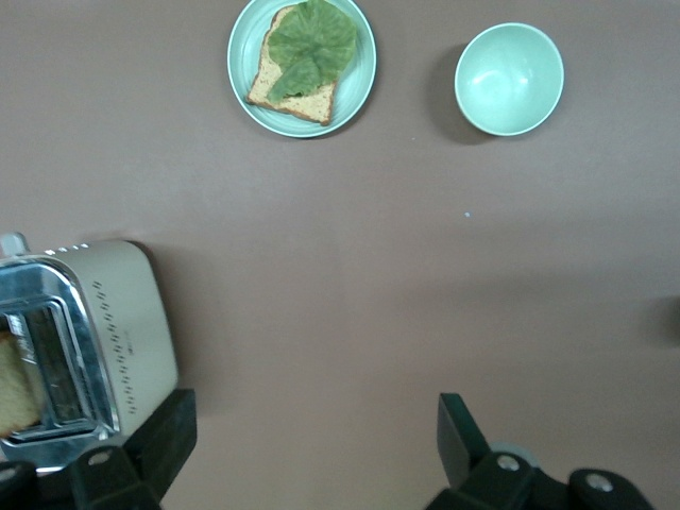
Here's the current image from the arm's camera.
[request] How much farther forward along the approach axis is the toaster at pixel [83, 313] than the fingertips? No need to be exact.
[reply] Something like 28 cm.
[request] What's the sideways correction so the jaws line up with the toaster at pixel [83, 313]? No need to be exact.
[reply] Roughly 28 cm left.
